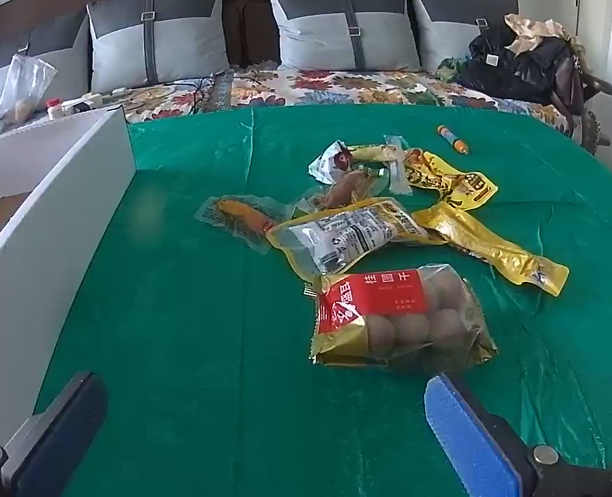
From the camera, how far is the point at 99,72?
119.2 cm

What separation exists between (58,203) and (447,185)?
1.333 ft

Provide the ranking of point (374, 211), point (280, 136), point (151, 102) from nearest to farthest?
point (374, 211) < point (280, 136) < point (151, 102)

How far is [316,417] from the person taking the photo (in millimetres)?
220

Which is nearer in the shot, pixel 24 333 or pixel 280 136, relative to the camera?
pixel 24 333

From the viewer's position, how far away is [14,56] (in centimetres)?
102.4

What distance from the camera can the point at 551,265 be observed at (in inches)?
12.26

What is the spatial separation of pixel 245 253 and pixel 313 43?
3.923ft

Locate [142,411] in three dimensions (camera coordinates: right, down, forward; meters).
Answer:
(-0.107, 0.109, 0.216)

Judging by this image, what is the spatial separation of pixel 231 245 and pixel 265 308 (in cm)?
8.8

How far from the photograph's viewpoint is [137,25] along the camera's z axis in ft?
3.71

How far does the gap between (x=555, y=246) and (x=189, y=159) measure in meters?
0.49

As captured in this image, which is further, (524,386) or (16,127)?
(16,127)

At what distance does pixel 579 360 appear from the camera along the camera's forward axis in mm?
242

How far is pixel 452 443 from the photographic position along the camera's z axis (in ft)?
0.30

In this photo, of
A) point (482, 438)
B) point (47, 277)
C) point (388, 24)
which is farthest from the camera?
point (388, 24)

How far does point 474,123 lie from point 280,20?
966mm

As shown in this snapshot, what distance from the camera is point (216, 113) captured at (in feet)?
2.22

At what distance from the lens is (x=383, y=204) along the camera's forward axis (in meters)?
0.37

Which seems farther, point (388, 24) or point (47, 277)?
point (388, 24)

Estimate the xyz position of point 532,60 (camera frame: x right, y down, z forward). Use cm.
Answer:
(89.2, -72.1, 112.3)

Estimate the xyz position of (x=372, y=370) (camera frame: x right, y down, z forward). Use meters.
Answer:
(0.047, 0.084, 0.247)

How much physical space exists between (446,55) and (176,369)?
1534 mm
